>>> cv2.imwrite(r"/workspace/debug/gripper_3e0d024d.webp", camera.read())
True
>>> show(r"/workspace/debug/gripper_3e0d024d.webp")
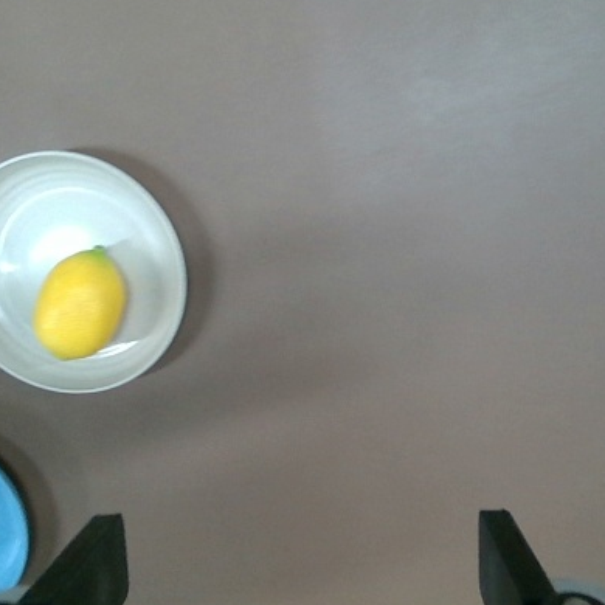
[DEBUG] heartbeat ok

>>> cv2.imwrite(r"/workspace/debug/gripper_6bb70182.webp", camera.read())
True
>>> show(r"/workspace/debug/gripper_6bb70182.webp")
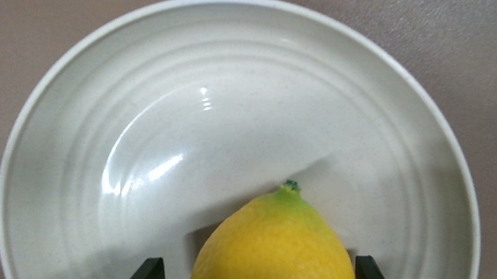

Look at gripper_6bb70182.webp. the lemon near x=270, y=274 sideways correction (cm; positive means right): +0.6
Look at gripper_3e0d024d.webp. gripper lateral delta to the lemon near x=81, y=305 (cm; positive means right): -18.1
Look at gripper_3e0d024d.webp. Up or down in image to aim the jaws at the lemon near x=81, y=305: up
